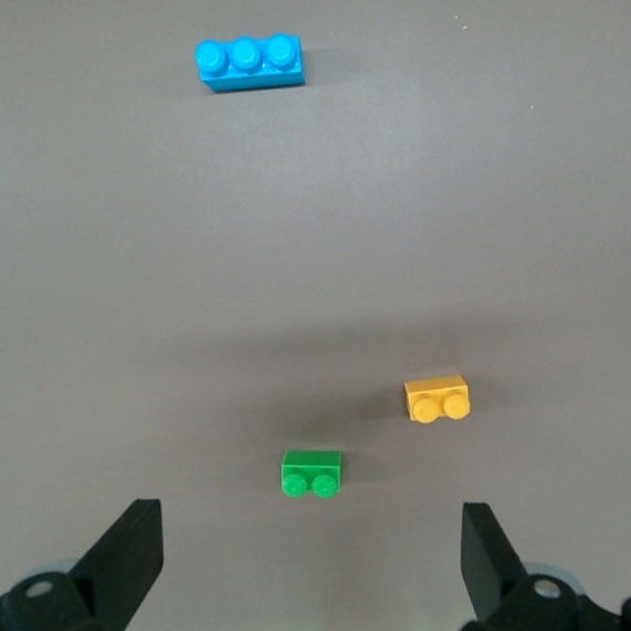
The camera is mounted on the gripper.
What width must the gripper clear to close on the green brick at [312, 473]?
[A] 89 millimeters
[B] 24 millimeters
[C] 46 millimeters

C

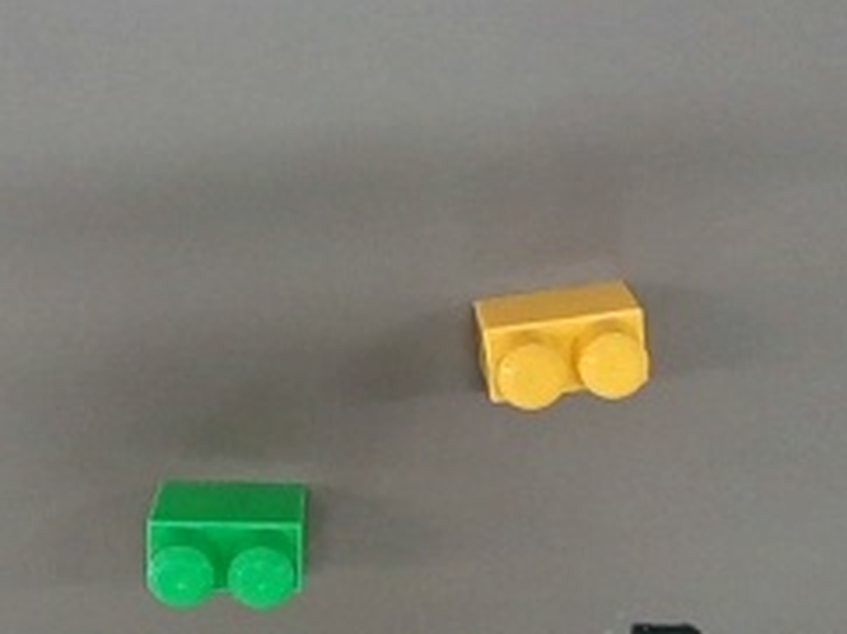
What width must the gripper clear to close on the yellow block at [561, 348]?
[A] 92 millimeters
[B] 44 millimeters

B

